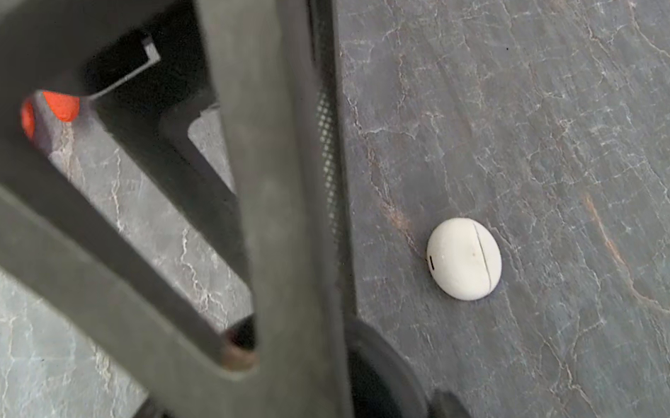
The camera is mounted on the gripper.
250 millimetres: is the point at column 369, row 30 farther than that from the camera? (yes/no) yes
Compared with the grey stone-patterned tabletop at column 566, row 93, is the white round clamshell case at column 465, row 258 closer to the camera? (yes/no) yes
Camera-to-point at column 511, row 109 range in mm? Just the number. 394
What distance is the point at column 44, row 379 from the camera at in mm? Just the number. 239
